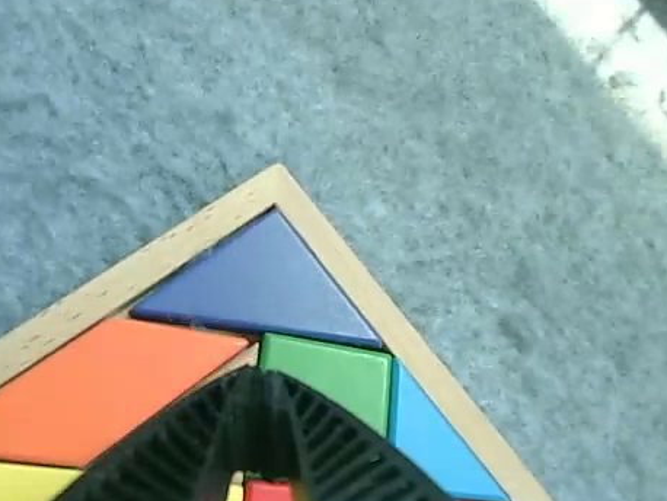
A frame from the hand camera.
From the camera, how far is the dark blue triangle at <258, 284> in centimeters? 16.9 centimeters
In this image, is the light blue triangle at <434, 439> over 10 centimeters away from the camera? yes
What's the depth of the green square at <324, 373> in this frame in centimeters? 16.6 centimeters
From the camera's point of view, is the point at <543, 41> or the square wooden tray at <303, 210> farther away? the point at <543, 41>
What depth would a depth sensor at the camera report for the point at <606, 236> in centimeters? 22.2 centimeters
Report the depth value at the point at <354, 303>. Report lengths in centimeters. 17.6 centimeters
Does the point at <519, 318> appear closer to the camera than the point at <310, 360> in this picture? no
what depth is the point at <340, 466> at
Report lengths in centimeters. 9.7 centimeters
